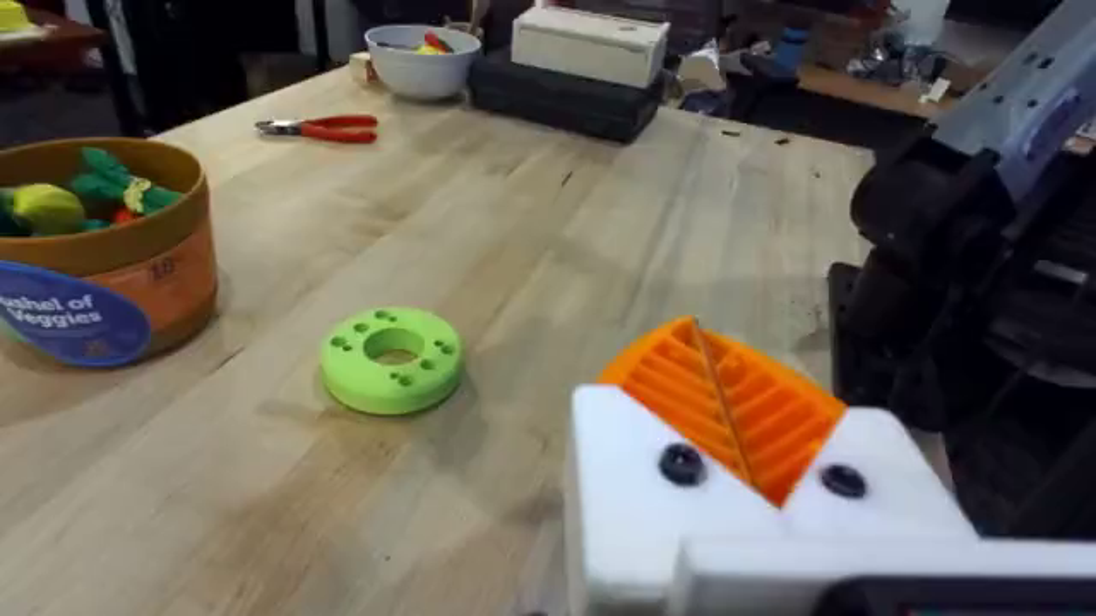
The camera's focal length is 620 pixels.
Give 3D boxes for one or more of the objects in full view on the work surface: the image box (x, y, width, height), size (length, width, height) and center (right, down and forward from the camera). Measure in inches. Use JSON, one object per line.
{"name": "green round disc", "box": [320, 308, 142, 106], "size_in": [3.3, 3.1, 0.8], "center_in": [-3.9, 1.4, 15.6]}

